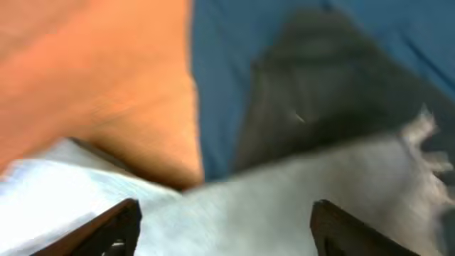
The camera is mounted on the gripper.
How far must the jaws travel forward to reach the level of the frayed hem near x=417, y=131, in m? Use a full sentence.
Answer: Depth-wise, along the approach, the frayed hem near x=417, y=131 lies in front of the fingers by 0.099 metres.
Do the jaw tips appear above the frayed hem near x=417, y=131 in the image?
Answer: No.
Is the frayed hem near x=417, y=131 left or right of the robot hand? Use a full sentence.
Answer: From the hand's current position, the frayed hem near x=417, y=131 is to the right.
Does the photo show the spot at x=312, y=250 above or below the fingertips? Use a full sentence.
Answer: In the photo, the spot at x=312, y=250 is below the fingertips.
